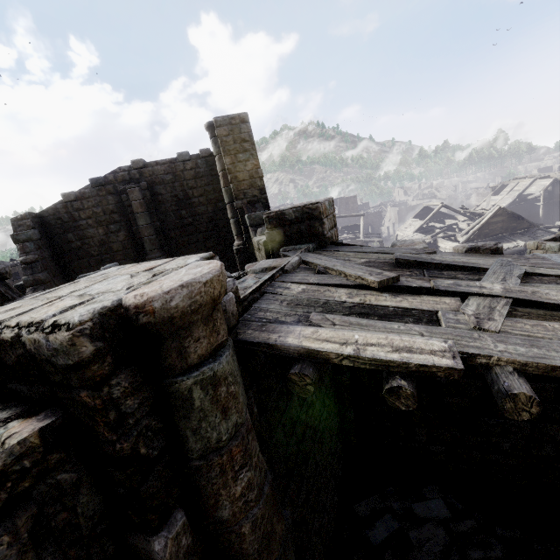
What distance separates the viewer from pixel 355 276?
373cm

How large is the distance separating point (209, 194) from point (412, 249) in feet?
41.6

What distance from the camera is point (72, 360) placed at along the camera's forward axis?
138 centimetres

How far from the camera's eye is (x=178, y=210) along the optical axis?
1525 cm

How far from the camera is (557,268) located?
13.6 ft

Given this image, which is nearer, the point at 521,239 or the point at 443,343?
the point at 443,343

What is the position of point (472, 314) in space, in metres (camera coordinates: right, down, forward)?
(1.92, 0.35, 2.80)

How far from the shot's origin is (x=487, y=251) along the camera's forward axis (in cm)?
503

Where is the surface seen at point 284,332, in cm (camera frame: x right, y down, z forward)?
(4, 48, 261)

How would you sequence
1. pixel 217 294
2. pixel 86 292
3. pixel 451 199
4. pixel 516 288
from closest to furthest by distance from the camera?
pixel 217 294 < pixel 86 292 < pixel 516 288 < pixel 451 199

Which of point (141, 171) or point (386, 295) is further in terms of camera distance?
point (141, 171)

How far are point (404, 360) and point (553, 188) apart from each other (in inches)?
2016

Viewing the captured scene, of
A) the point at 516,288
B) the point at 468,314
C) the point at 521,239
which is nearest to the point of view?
the point at 468,314

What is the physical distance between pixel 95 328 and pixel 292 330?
162cm

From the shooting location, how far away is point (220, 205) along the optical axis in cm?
1569

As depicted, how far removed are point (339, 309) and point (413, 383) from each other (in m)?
1.20

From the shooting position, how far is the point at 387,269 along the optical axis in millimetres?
4426

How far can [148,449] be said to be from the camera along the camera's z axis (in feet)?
5.38

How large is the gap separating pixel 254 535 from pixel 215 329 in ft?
5.31

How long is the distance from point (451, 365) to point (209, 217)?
15.2 meters

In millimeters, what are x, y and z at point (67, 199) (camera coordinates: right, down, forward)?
(-10491, -4002, 13844)

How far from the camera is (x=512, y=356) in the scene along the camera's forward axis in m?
2.18

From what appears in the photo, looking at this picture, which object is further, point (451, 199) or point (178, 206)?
point (451, 199)
